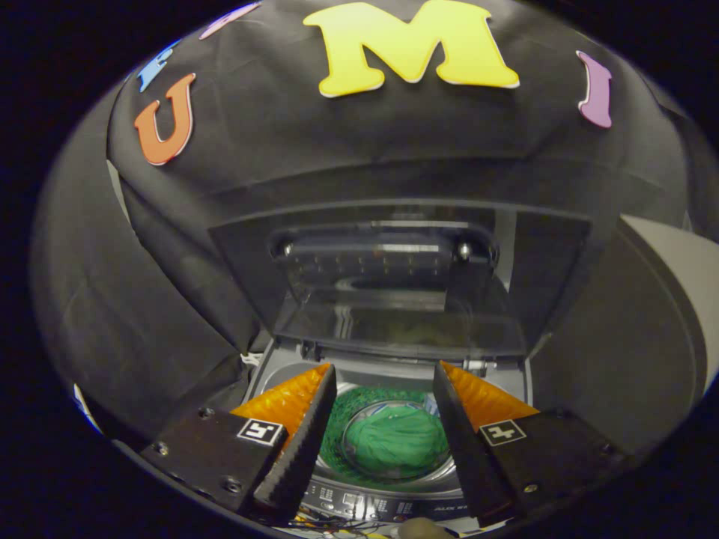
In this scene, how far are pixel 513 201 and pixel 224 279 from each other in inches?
37.32

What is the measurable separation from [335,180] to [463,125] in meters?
0.29

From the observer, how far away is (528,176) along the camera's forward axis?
38.3cm

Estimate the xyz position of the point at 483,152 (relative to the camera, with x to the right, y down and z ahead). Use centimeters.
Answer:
(23.4, -26.8, 37.4)

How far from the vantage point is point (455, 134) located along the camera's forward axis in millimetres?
359

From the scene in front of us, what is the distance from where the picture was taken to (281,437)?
67mm

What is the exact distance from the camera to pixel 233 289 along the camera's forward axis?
2.768ft

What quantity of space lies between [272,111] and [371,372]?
0.55 meters

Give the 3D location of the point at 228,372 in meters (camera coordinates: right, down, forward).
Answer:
(-0.669, 0.572, 0.959)

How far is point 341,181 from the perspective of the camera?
0.47 m

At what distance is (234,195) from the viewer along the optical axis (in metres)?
0.52

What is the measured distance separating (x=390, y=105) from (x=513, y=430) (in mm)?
502

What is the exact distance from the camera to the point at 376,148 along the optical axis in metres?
0.41

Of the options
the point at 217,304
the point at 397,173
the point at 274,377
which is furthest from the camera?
the point at 217,304

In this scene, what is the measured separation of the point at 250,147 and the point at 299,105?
15.0 centimetres

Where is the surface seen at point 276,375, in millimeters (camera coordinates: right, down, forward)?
(-114, 158, 277)

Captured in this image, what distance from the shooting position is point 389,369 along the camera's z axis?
0.851 feet

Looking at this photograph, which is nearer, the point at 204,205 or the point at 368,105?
the point at 368,105

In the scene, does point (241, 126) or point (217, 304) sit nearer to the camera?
point (241, 126)

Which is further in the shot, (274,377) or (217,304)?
(217,304)

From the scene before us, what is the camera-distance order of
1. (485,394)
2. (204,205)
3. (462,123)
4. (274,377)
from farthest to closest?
(204,205) > (462,123) > (274,377) > (485,394)

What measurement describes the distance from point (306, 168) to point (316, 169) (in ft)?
0.07

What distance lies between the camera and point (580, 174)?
33.0cm
